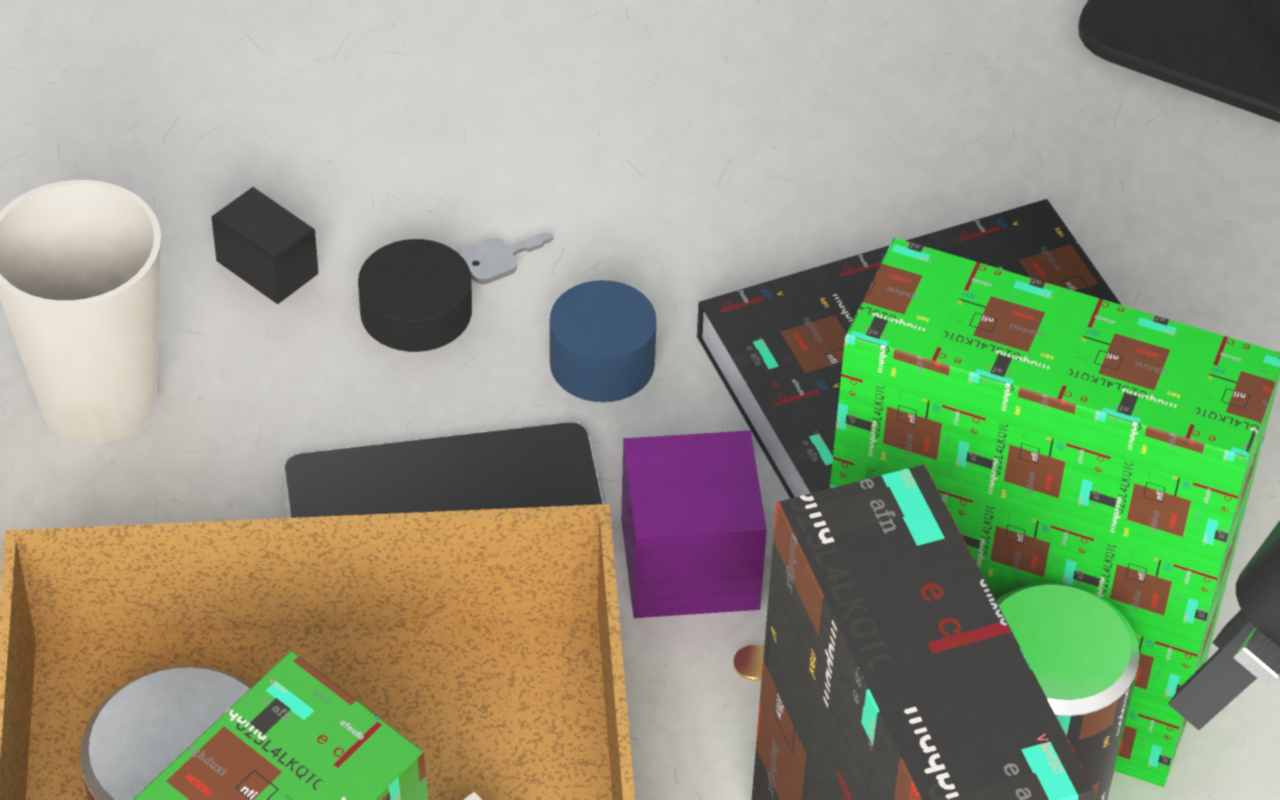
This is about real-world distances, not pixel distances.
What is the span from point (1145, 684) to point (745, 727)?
7.04 inches

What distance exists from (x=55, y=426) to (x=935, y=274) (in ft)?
1.50

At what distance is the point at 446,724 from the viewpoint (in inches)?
55.04

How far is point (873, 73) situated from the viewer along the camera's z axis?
1.68 m

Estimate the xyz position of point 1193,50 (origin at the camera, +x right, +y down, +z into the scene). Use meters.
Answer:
(0.291, -0.184, 1.684)

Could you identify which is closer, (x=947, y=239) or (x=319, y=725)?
(x=319, y=725)

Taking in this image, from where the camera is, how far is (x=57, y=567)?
1.39 m

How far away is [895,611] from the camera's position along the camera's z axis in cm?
117.8

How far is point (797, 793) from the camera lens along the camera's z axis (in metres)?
1.28

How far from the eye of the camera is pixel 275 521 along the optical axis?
1.38 meters

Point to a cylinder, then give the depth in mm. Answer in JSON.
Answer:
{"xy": [415, 295], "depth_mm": 1539}

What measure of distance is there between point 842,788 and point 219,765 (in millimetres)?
249

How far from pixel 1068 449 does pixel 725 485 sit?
21.1 centimetres

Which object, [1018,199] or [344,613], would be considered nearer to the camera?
[344,613]

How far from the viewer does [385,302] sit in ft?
5.04

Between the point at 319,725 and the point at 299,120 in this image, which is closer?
the point at 319,725

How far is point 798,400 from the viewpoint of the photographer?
149.5cm

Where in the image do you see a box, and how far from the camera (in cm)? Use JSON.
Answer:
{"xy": [1066, 449], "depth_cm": 125.5}

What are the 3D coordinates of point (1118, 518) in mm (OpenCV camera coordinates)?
(190, 47, 1273)
